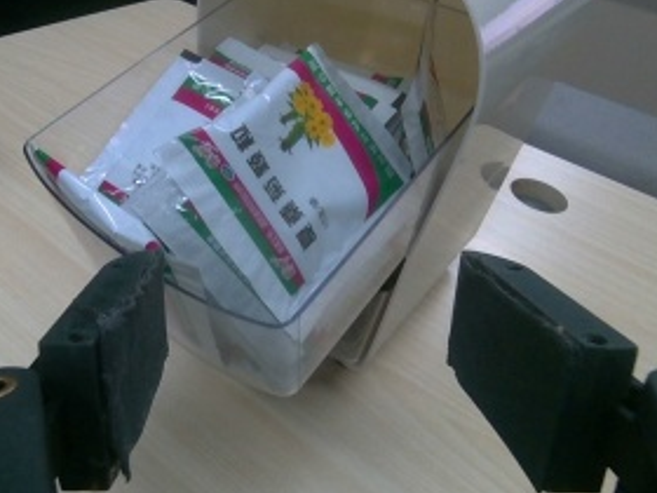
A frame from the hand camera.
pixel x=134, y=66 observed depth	19.3 centimeters
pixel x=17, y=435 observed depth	5.2 centimeters
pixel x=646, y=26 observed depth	136.2 centimeters
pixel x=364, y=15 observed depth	24.4 centimeters
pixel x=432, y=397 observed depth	29.3 centimeters
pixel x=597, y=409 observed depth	7.4 centimeters
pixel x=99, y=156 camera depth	19.8 centimeters
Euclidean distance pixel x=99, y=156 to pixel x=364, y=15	13.9 centimeters
